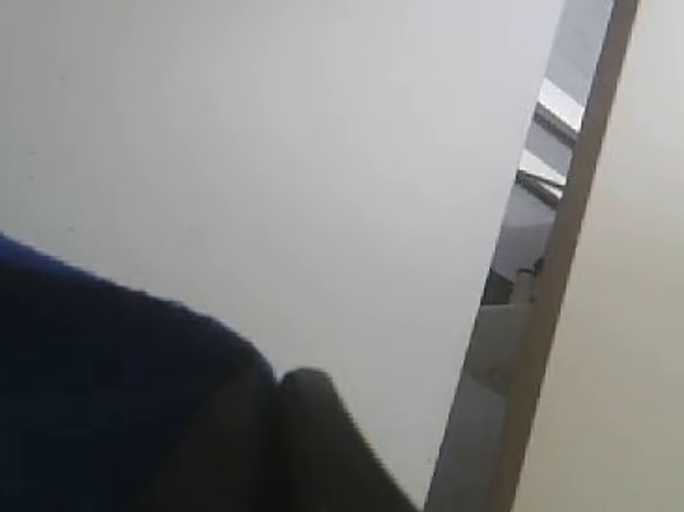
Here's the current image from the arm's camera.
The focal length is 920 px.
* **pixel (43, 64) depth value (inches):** 15.6
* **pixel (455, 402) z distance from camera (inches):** 20.5
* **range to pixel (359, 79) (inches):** 19.8
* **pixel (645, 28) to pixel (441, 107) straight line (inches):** 9.3
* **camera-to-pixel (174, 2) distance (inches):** 17.3
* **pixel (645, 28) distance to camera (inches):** 27.1
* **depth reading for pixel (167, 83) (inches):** 17.0
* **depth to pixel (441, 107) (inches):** 21.1
